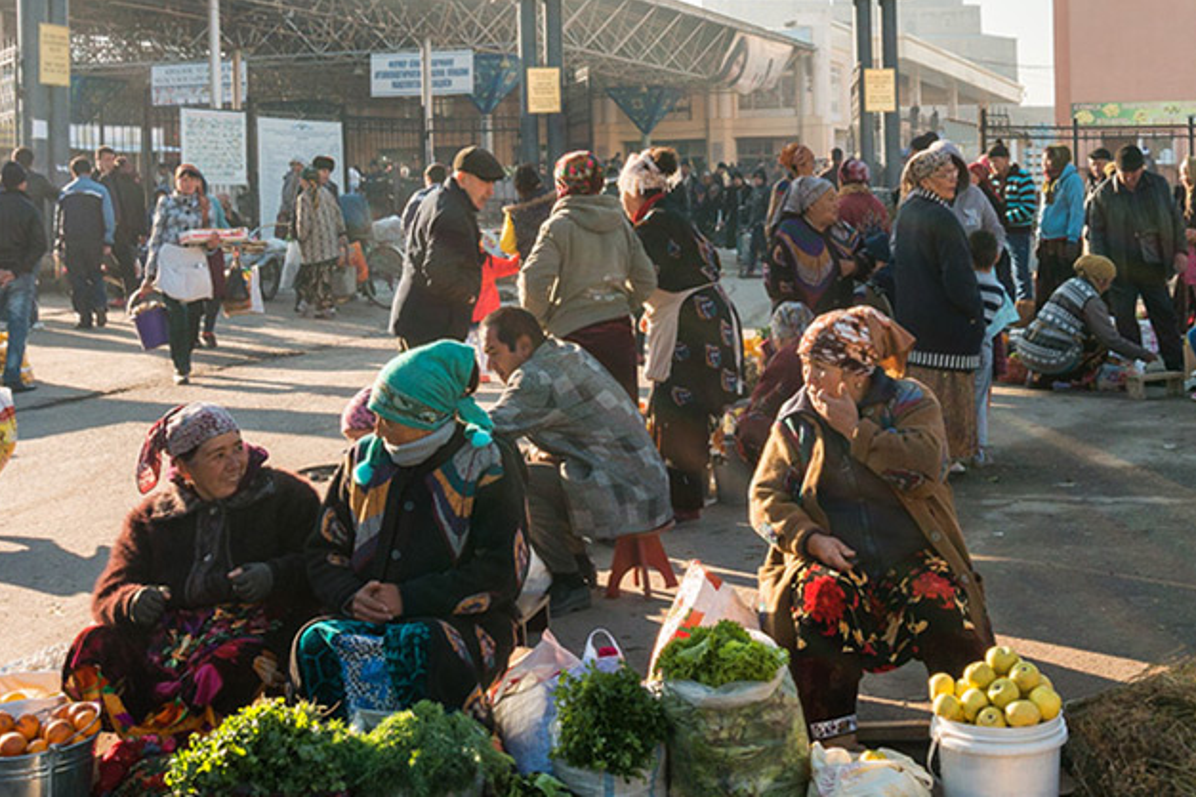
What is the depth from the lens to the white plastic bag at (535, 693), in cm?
375.8
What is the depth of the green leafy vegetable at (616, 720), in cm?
352.3
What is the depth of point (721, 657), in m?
3.566
